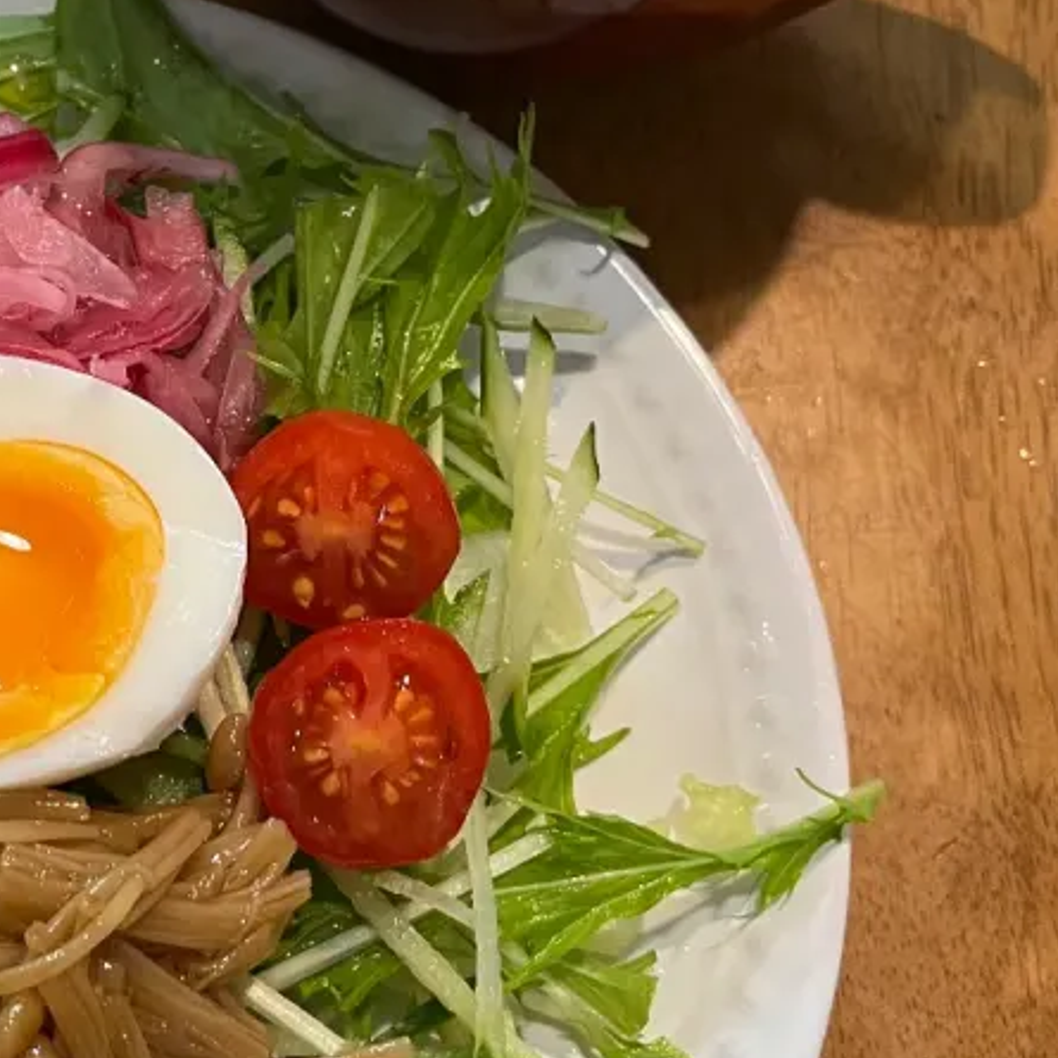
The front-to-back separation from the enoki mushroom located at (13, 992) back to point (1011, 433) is 7.1cm.
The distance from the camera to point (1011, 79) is 39.7cm.
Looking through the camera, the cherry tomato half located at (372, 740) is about 30.8cm away.
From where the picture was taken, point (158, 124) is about 35.6cm away.
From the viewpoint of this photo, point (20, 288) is 32.9cm away.
